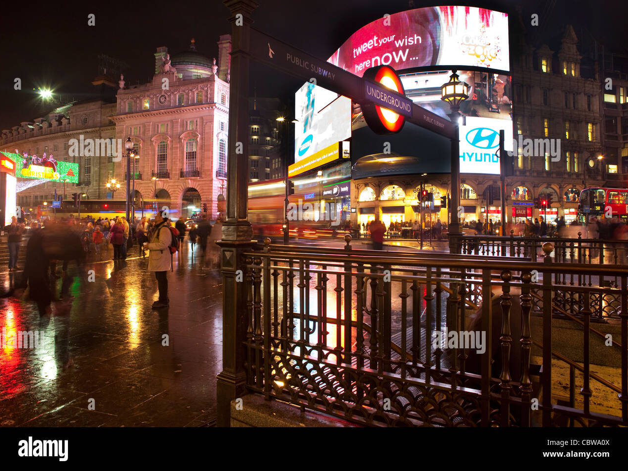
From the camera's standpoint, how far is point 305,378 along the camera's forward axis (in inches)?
119

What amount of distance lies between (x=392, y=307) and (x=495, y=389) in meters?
5.03

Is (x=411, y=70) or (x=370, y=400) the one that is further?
(x=411, y=70)

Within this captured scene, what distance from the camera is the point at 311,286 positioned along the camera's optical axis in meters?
9.77

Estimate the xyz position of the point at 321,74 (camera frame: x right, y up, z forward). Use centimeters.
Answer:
(9, 178, 406)

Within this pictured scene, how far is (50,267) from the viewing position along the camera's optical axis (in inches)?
422

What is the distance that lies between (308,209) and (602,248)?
109 ft

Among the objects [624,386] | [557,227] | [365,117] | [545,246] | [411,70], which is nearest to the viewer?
[624,386]

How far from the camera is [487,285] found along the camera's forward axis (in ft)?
7.97

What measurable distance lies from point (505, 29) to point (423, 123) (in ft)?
123

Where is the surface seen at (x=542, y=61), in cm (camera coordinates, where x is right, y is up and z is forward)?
(2621, 1996, 4211)

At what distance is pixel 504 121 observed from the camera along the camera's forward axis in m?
35.1

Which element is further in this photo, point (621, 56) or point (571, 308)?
point (621, 56)

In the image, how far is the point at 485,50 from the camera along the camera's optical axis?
34.9m

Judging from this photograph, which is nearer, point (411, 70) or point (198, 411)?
point (198, 411)

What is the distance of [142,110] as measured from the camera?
55.8 meters

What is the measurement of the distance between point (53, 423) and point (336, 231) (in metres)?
27.3

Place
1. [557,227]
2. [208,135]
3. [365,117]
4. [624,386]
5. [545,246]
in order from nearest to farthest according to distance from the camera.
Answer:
[624,386], [545,246], [365,117], [557,227], [208,135]

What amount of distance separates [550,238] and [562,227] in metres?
18.7

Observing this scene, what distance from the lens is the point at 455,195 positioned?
7.70 meters

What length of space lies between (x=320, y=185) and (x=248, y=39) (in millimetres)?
42197

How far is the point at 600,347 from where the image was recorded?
19.4 feet
